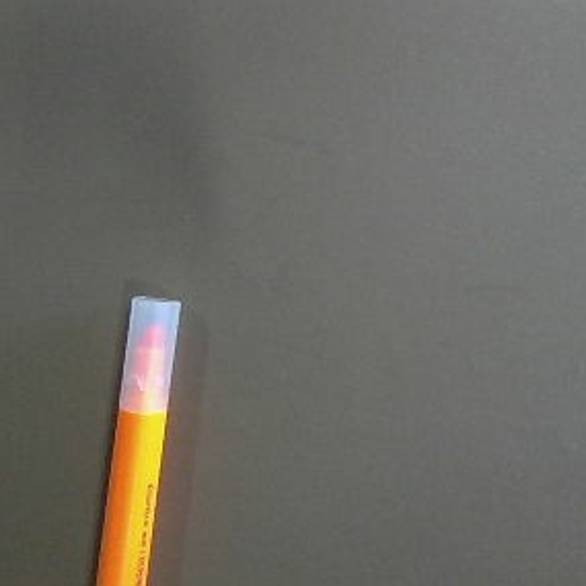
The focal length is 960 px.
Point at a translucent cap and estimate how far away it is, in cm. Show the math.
Location: (153, 319)
Edges: (142, 411), (156, 299)
Size in pixels = sqrt((156 - 142)^2 + (411 - 299)^2) = 113 px
True size ≈ 3.6 cm
Distance = focal length * true size / size in pixels = 960 * 3.6 / 113 = 30.6 cm
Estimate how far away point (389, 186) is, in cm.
32.9
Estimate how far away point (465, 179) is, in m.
0.332
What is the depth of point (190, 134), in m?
0.323
